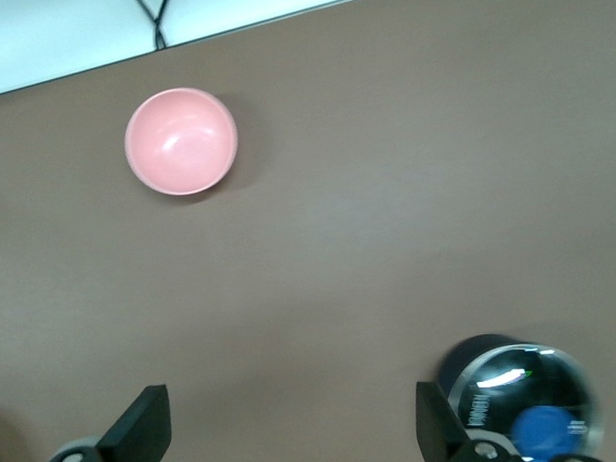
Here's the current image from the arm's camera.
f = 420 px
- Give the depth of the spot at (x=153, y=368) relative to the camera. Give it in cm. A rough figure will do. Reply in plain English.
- In camera coordinates, the spot at (x=153, y=368) has a depth of 57 centimeters.
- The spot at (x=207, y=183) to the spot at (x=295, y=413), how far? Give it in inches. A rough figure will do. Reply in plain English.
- A string stretched from the spot at (x=207, y=183) to the spot at (x=295, y=413) would measure 13 inches.
